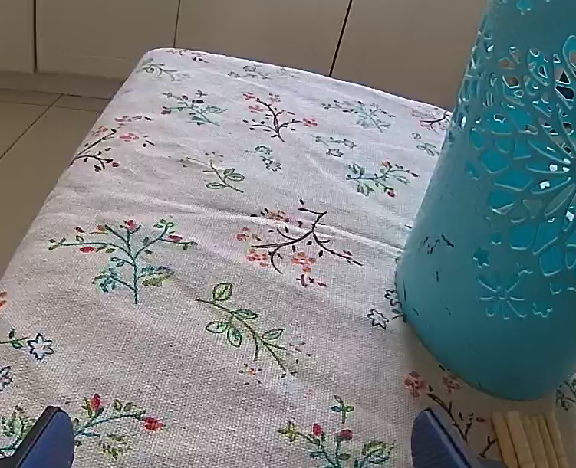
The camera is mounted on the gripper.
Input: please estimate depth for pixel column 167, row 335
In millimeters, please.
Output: 155
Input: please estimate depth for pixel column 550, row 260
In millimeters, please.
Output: 132
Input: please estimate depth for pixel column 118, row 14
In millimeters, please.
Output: 972
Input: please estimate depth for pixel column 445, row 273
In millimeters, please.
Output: 169
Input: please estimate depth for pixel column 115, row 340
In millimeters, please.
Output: 147
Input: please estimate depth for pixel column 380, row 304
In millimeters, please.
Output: 195
